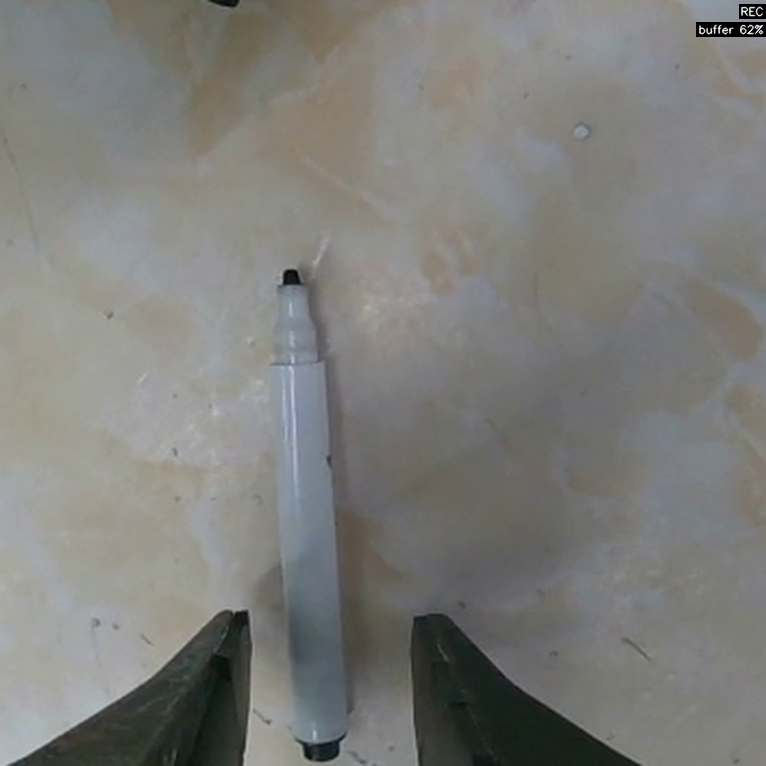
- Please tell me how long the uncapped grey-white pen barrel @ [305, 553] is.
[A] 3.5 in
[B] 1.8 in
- A
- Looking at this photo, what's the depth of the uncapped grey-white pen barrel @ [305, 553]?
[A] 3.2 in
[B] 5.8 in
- B
